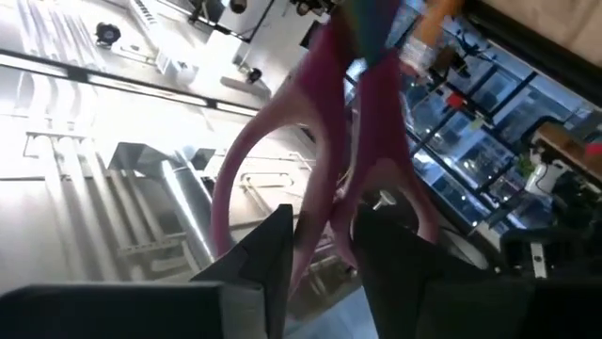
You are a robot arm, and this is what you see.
<question>Measure the gap from the fingertips to the purple handles at pixel (335,221). Give it in cm.</question>
<answer>About 0.2 cm from the purple handles at pixel (335,221).</answer>
